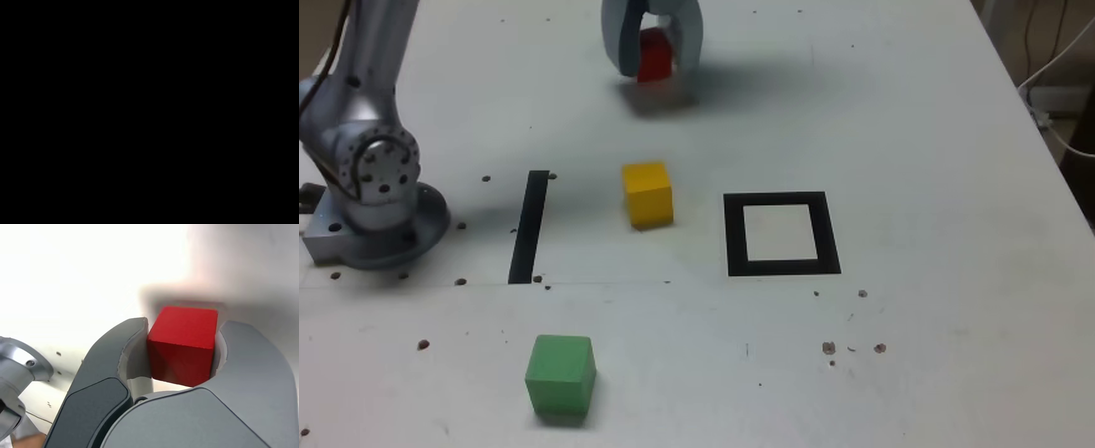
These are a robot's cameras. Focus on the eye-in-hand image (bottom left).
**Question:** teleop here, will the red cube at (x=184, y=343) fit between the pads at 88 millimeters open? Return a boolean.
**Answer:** True

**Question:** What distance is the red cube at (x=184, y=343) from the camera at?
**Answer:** 100 millimeters.

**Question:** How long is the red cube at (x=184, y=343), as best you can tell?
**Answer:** 53 millimeters.

